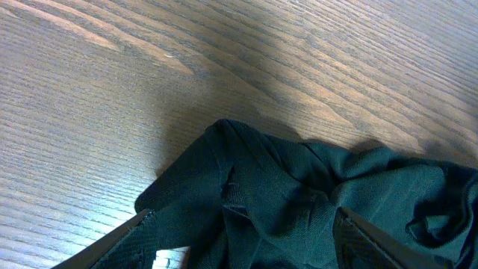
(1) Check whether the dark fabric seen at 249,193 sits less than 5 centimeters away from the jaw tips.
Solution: no
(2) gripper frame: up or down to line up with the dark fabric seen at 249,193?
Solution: down
